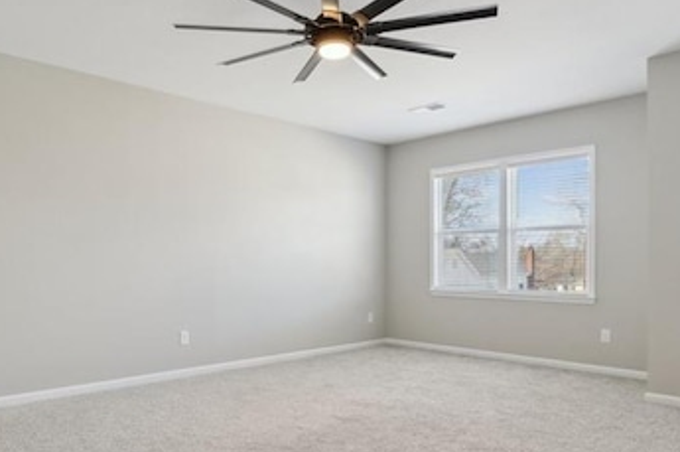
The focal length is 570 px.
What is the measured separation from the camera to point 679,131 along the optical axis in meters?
4.50

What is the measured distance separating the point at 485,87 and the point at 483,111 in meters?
0.84

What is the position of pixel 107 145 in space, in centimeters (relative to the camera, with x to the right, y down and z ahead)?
(-203, -69, 493)

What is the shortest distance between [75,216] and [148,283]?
88 centimetres

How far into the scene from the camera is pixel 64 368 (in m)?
4.54

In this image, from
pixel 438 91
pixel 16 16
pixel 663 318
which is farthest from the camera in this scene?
pixel 438 91

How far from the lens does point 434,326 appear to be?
703cm

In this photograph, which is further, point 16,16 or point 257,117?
point 257,117

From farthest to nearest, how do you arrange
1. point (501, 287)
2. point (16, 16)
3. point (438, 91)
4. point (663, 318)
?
point (501, 287)
point (438, 91)
point (663, 318)
point (16, 16)

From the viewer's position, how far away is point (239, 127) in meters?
5.99

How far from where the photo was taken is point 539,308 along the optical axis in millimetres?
6107

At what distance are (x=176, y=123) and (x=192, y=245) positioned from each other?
117cm

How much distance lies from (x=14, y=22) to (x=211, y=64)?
54.9 inches

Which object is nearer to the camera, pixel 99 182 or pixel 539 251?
pixel 99 182

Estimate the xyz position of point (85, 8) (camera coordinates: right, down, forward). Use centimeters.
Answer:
(-161, -136, 366)

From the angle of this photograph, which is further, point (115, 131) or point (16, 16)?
point (115, 131)

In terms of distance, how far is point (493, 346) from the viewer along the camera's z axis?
6437 millimetres

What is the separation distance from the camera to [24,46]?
4243 millimetres

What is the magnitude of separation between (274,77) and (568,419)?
355cm

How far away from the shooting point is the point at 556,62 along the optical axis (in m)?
4.69

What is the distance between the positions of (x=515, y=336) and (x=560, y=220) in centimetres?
135

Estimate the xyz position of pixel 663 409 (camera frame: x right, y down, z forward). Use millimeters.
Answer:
(2434, 1392, 4276)

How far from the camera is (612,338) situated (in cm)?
558
